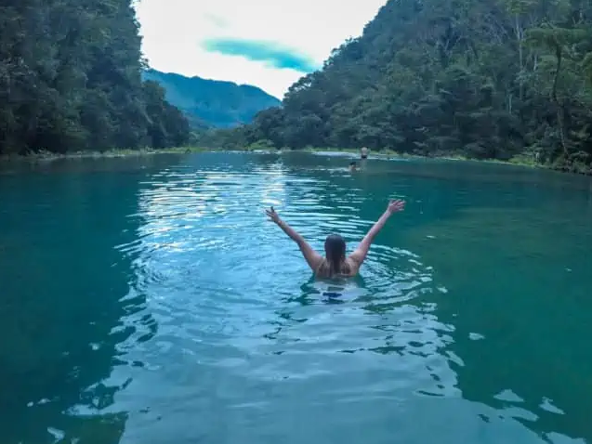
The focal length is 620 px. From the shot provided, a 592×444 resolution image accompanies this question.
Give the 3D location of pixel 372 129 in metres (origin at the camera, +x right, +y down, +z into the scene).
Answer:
(8.68, -10.45, 69.23)

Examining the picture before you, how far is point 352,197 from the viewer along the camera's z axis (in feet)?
69.7

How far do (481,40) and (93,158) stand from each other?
53778mm

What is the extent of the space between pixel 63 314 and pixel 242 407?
11.5 ft

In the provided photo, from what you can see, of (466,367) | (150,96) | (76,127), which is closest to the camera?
(466,367)

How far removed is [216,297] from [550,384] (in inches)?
169

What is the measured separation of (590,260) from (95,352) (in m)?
8.83

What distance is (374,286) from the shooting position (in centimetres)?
856

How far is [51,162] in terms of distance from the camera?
39.4m

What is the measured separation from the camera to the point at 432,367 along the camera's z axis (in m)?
5.88

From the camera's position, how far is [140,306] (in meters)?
7.87

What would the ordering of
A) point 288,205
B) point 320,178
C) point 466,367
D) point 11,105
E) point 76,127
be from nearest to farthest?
1. point 466,367
2. point 288,205
3. point 320,178
4. point 11,105
5. point 76,127

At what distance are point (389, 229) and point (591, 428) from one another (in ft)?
30.3

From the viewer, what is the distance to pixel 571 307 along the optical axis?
7979 mm

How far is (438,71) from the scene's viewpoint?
232 ft

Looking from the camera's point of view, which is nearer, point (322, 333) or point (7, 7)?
point (322, 333)

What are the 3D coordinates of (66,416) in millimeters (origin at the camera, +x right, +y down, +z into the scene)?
(-1795, 1532, 4967)

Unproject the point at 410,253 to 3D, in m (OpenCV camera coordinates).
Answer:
(2.11, 0.57, 11.17)

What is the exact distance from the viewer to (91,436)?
15.2 ft

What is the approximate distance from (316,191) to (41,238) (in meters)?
11.8

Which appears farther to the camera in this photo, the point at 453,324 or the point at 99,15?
the point at 99,15

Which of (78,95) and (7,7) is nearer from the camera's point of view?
(7,7)

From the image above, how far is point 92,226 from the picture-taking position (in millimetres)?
14180
